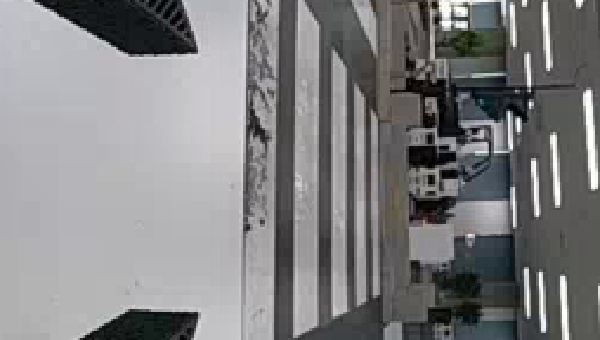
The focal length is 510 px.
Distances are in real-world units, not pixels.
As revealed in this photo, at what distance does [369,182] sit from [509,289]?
26.519ft

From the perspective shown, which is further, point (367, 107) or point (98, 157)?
point (367, 107)

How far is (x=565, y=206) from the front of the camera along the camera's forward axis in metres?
7.394

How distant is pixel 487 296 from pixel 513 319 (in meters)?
0.829

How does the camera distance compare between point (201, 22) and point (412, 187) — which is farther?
point (412, 187)

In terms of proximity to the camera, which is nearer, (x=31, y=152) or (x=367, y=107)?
(x=31, y=152)

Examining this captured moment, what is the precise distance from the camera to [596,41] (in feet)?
18.269

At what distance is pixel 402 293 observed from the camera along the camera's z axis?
6.751m

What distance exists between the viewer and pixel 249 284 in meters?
2.522

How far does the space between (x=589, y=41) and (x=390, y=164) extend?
2987 millimetres

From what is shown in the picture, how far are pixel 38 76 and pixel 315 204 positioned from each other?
3.340 metres

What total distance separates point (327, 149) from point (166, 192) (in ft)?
11.649

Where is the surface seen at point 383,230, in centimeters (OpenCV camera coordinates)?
(111.0, 79.1, 663.7)

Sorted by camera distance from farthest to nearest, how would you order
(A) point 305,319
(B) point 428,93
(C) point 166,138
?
1. (B) point 428,93
2. (A) point 305,319
3. (C) point 166,138

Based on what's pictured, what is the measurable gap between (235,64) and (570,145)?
292.53 inches

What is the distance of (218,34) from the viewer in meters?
0.620

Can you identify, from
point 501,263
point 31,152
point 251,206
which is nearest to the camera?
point 31,152

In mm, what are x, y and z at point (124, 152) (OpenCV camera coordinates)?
(-142, -14, 448)

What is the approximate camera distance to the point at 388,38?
267.57 inches

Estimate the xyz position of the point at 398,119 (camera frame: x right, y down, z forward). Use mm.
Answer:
(1335, -686, 6841)

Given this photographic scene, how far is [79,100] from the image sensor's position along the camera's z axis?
1.320 feet

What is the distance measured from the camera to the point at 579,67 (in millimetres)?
6248

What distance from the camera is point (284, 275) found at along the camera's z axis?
3015 mm
